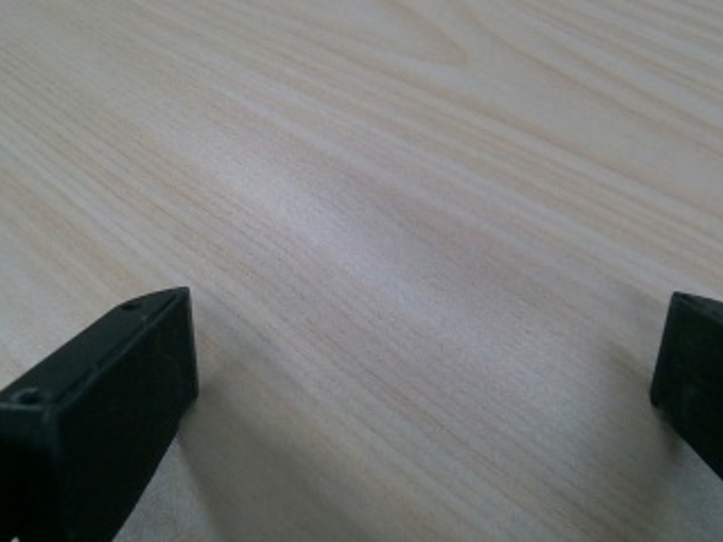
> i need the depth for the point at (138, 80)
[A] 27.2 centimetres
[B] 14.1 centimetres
B
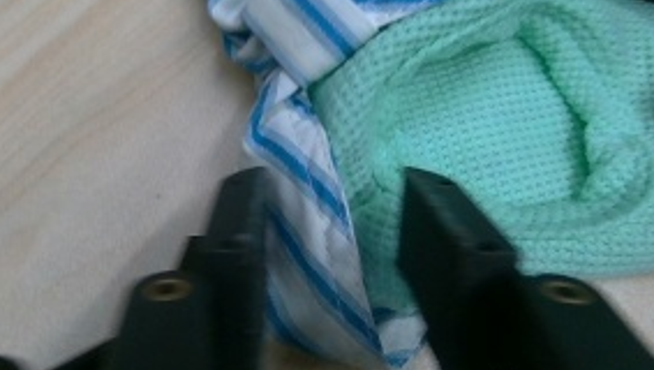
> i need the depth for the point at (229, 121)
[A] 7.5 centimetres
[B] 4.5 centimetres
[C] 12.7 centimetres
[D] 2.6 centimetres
C
